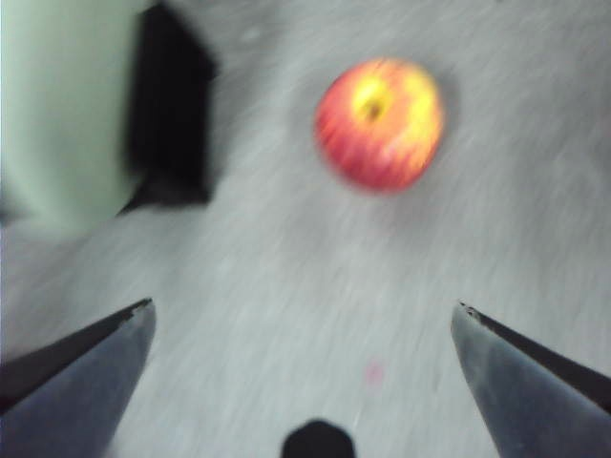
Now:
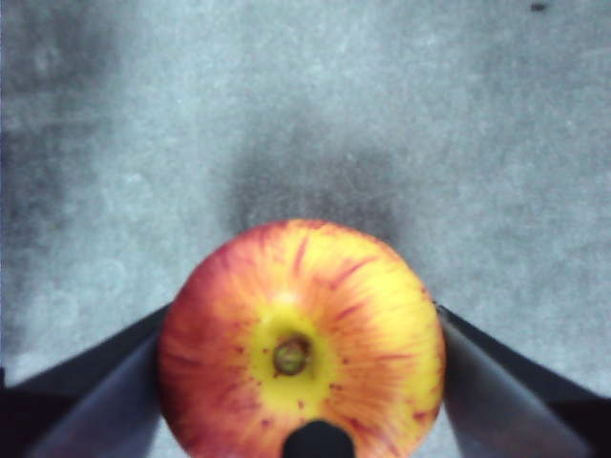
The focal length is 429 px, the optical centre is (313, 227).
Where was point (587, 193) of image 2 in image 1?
[525, 88]
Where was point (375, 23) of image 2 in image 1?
[416, 14]
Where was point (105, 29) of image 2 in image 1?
[277, 23]
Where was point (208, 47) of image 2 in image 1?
[329, 29]
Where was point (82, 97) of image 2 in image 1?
[262, 56]
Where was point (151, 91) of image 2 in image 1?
[298, 51]
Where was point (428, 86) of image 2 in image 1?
[442, 41]
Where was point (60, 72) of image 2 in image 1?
[252, 44]
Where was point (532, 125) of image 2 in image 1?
[496, 57]
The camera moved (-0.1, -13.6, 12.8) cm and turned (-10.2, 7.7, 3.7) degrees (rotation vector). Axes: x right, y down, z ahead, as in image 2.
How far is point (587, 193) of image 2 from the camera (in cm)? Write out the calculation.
Match in image 1: (525, 88)
Lens distortion: small
Without the rotation = (525, 88) rotated by (10.2, -7.7, -3.7) degrees = (459, -4)
Disparity in y = -4 − 193 = -197 px
Pixels from centre = -4 − 227 = -231 px
Depth = (focal length × move down − pixels from centre × move ahead) ÷ disparity = (429 × (-13.6) − (-231) × 12.8) ÷ (-197) = (-5834.4 − (-2956.8)) ÷ (-197) = -2877.6 ÷ (-197) = 14.6 cm
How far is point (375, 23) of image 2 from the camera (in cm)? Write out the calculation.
Match in image 1: (416, 14)
Lens distortion: small
Without the rotation = (416, 14) rotated by (10.2, -7.7, -3.7) degrees = (347, -90)
Disparity in y = -90 − 23 = -113 px
Pixels from centre = -90 − 227 = -317 px
Depth = (focal length × move down − pixels from centre × move ahead) ÷ disparity = (429 × (-13.6) − (-317) × 12.8) ÷ (-113) = (-5834.4 − (-4057.6)) ÷ (-113) = -1776.8 ÷ (-113) = 15.7 cm
